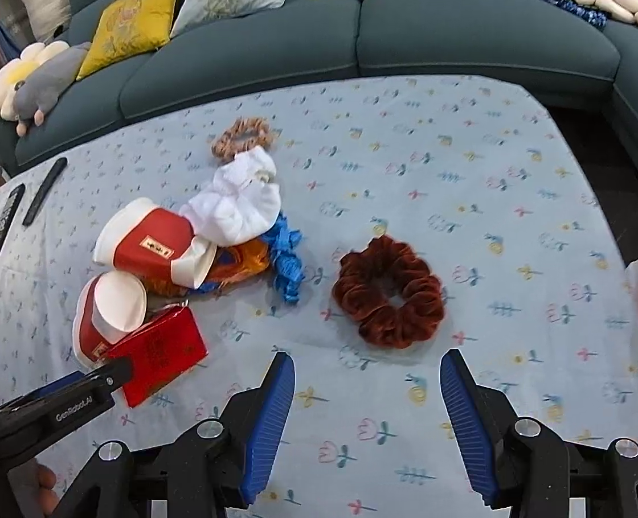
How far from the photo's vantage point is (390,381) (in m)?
0.220

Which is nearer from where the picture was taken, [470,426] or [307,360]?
[470,426]

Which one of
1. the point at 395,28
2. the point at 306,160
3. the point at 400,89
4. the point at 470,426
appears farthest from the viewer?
the point at 395,28

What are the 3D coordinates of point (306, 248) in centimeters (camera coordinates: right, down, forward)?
(-1.0, -0.9, 29.6)

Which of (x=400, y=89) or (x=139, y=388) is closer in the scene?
(x=139, y=388)

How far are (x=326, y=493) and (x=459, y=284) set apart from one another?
0.176 m

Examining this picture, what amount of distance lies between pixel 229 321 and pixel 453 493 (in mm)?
204

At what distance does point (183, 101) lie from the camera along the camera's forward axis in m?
0.844

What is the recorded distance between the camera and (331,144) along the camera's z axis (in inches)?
14.53

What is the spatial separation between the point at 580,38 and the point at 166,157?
960mm

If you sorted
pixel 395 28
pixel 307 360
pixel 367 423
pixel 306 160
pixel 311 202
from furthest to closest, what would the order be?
pixel 395 28 → pixel 306 160 → pixel 311 202 → pixel 307 360 → pixel 367 423

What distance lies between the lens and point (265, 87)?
0.802 m

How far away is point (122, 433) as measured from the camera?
234mm

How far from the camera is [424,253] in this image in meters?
0.270

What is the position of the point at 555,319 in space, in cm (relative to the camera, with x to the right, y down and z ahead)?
(17.1, 4.3, 21.3)

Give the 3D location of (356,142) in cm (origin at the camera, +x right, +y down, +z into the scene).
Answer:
(3.7, -12.4, 36.3)

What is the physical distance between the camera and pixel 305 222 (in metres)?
0.312

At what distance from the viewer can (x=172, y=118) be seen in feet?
1.630

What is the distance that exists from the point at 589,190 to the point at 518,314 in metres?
0.171

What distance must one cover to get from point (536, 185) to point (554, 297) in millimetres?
121

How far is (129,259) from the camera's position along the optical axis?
0.243 metres

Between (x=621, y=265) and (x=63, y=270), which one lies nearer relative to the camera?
(x=621, y=265)

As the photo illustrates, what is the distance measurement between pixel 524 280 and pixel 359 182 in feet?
0.568
